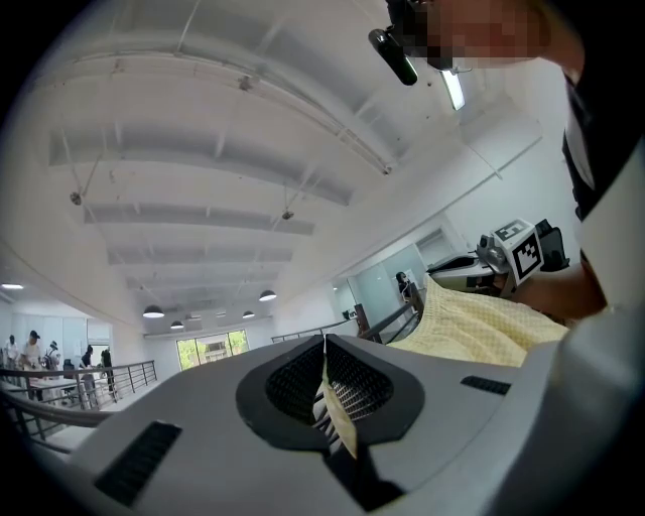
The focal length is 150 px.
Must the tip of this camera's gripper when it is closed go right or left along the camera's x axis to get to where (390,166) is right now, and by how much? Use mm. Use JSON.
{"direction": "right", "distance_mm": 1331}

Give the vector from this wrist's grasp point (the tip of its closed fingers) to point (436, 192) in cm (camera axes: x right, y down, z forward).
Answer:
(205.0, -125.9, 217.7)

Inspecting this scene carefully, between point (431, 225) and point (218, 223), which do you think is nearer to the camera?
point (218, 223)

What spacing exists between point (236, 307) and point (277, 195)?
6103 mm

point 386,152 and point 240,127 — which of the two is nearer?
point 240,127

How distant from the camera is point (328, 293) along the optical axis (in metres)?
4.932

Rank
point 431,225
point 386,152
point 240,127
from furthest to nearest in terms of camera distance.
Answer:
1. point 431,225
2. point 386,152
3. point 240,127

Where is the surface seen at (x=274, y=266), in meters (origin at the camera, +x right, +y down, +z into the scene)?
(-1.922, 0.296, 5.806)

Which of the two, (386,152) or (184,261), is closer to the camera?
(386,152)

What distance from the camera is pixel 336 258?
420.2 cm

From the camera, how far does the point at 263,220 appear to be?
361.2cm

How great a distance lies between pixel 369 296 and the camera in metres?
5.676

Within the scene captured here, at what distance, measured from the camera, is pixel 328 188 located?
3235 mm

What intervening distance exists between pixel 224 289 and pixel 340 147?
6.295m

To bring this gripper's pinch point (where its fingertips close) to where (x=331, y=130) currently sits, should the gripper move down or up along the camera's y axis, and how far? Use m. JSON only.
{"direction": "up", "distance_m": 1.919}

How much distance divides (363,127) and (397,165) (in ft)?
4.195

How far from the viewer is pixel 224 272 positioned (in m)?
4.749

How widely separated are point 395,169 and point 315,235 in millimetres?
2826

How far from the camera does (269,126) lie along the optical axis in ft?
5.503

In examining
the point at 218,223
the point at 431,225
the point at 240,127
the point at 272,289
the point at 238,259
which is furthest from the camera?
the point at 272,289

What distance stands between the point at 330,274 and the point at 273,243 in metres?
2.013

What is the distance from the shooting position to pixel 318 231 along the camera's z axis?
179.49 inches

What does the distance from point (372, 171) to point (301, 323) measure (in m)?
5.733

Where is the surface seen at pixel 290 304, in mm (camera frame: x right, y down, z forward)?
(-1424, 1979, 6353)

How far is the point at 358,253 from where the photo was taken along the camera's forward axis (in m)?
3.670

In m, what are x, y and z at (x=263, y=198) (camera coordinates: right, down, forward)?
(-1.262, -1.281, 2.957)

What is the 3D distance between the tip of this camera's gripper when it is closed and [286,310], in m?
7.128
